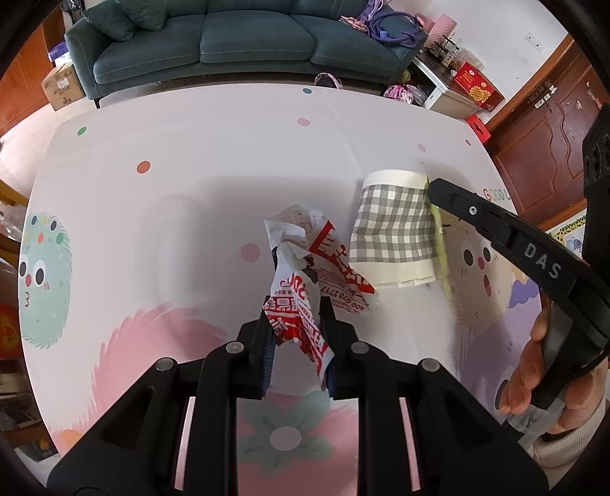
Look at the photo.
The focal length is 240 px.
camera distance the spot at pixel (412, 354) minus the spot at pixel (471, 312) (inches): -1
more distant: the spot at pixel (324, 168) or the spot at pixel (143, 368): spot at pixel (324, 168)
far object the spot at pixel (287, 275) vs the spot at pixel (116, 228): spot at pixel (116, 228)
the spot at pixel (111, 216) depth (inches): 5
